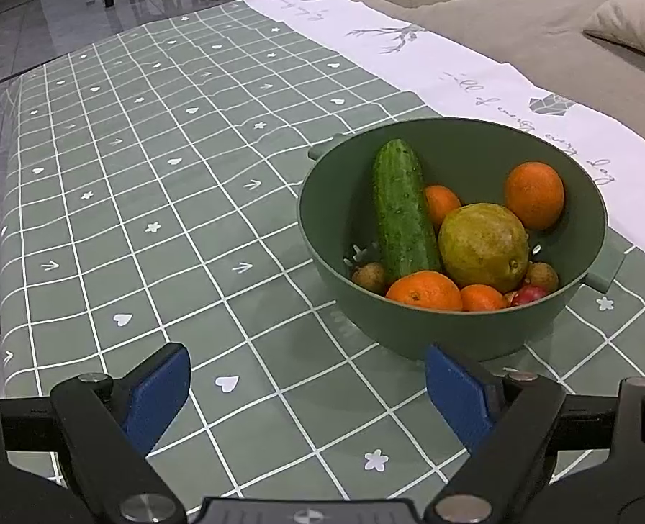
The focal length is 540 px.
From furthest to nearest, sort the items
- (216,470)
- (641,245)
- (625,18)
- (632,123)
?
(625,18) > (632,123) > (641,245) > (216,470)

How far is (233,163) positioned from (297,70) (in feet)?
0.74

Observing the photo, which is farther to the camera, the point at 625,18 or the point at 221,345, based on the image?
the point at 625,18

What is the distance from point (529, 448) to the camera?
7.4 cm

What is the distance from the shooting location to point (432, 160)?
407mm

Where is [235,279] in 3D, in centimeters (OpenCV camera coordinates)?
(-6.6, 1.4, 40.4)

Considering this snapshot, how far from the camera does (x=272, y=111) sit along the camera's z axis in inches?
23.38

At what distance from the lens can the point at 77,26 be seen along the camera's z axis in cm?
252.0

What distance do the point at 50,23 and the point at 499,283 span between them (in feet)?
10.60

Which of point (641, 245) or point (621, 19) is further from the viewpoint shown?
point (621, 19)

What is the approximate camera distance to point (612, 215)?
0.41 meters

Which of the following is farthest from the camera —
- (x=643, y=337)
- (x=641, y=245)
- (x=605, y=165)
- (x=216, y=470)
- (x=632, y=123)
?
(x=632, y=123)

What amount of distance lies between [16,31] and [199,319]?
3288 mm

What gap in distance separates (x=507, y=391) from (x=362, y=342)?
253 mm

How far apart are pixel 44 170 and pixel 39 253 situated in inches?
6.42

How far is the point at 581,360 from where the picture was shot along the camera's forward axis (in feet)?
1.04

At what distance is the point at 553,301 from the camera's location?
26.5 cm

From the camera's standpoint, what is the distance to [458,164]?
0.41 m

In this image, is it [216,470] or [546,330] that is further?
[546,330]

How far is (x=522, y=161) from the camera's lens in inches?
14.78

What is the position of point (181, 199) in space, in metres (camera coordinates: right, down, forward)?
(-0.132, -0.058, 0.489)

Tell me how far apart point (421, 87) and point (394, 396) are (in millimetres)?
411

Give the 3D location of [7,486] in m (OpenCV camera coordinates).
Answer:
(-0.043, 0.032, 0.060)
